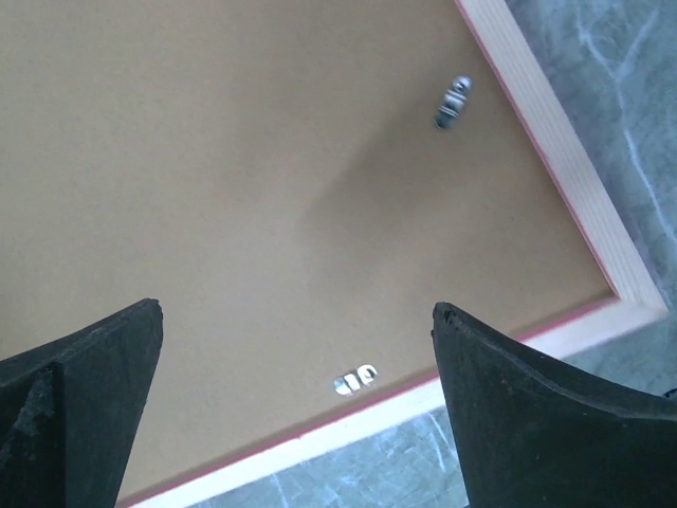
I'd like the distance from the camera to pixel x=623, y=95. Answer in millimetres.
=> 201
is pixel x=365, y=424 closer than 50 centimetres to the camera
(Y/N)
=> Y.
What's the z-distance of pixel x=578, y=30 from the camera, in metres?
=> 0.198
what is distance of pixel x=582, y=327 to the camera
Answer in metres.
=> 0.225
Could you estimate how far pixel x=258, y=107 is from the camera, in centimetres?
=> 22.8
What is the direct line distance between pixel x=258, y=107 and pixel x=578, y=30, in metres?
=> 0.146
